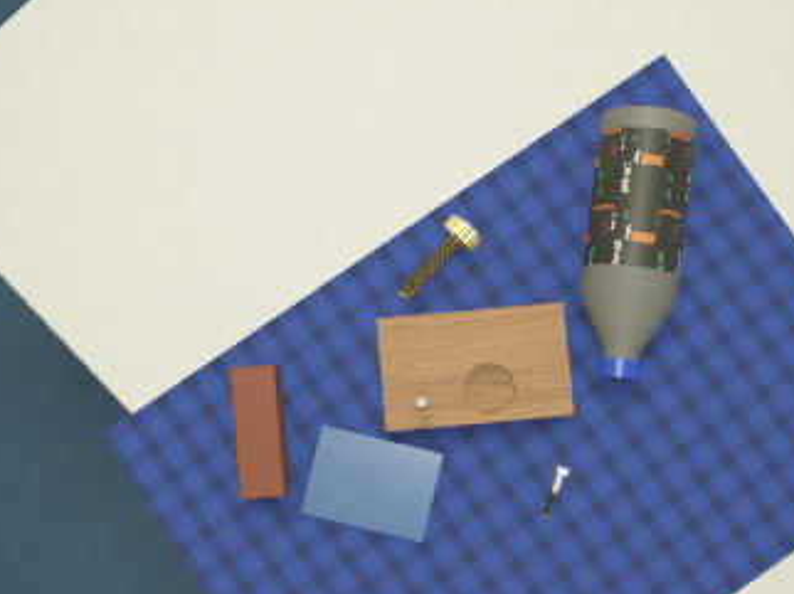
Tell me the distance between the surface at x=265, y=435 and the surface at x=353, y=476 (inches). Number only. 2.9
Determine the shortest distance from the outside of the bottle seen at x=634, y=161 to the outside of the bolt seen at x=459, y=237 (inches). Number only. 3.0
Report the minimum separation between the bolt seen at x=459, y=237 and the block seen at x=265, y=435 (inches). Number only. 4.1
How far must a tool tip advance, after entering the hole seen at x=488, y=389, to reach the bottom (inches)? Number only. 0.5
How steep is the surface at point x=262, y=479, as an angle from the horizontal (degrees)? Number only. 0
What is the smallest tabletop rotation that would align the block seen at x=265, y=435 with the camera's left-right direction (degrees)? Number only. 85
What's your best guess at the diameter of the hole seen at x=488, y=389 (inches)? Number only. 1.5
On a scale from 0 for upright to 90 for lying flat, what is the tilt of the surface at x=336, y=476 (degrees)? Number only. 90
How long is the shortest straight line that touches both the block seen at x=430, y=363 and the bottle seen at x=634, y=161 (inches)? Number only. 0.5
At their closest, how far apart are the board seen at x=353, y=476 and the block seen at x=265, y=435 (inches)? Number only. 0.4
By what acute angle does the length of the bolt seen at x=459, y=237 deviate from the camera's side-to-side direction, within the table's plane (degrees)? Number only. 46
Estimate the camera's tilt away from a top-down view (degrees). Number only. 6
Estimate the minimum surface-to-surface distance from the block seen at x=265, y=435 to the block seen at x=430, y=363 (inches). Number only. 3.0
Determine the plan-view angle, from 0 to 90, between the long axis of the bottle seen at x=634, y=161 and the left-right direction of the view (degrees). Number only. 82
